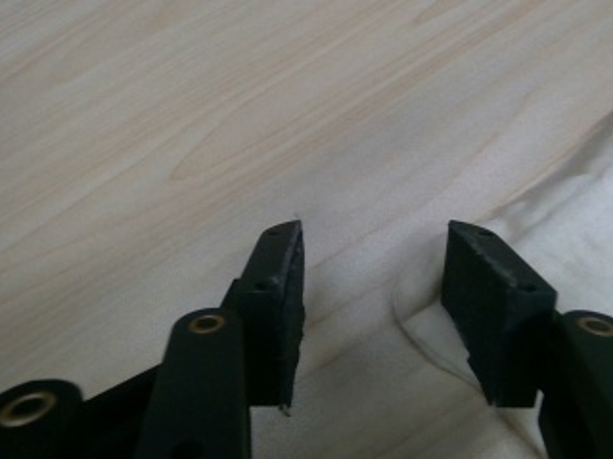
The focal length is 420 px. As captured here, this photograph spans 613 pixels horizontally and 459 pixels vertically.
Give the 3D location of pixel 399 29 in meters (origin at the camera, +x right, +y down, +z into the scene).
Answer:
(0.034, -0.072, 0.147)

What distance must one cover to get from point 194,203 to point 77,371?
0.058 meters

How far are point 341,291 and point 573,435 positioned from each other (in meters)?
0.066

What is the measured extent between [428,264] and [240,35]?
0.364 ft

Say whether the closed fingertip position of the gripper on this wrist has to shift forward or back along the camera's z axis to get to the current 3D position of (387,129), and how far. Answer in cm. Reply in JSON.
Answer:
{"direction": "forward", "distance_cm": 2.0}

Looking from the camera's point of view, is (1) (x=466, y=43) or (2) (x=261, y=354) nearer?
(2) (x=261, y=354)

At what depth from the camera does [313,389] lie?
0.356 ft

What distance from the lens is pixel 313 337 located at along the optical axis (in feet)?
0.371

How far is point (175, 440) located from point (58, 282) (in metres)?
0.106

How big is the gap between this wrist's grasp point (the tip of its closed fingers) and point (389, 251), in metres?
0.008

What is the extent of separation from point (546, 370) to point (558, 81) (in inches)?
4.07

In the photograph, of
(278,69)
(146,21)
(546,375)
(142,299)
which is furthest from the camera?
(146,21)

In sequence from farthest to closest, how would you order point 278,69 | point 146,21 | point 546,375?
point 146,21 > point 278,69 > point 546,375

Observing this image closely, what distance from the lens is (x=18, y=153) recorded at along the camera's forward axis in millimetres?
156

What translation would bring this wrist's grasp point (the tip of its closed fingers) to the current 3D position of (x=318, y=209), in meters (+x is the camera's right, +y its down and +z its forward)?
(-0.015, -0.014, 0.014)

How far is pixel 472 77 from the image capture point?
0.135 m

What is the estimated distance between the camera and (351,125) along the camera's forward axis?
0.445ft

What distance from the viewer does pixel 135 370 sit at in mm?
119

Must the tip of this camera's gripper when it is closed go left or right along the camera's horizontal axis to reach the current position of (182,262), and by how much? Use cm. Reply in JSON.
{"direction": "left", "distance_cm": 5.6}

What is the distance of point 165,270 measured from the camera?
0.421ft

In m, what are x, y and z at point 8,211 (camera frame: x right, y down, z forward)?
(-0.100, -0.006, 0.147)

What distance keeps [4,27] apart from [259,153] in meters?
0.132

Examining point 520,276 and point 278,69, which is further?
point 278,69

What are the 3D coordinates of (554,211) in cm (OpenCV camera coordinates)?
(7.1, -0.5, 11.3)

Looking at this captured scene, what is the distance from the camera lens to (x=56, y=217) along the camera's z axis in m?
0.143

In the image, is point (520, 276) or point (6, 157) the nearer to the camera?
point (520, 276)

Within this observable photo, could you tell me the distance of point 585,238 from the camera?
109mm
